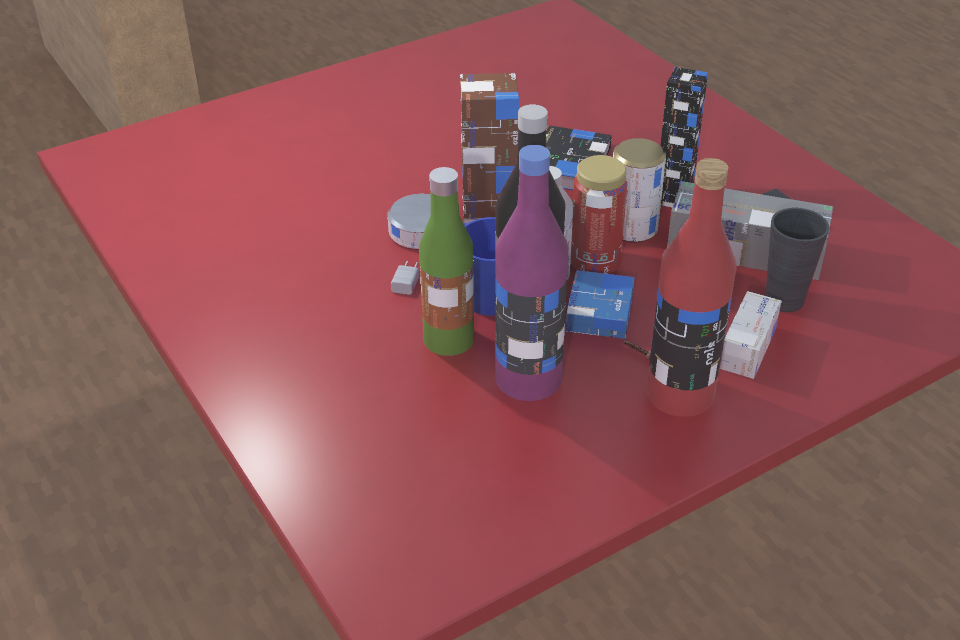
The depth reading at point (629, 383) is 1.4 m.
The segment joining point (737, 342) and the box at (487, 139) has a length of 0.4 m.
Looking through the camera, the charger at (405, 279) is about 1.5 m away.
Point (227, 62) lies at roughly 3.5 m from the camera.
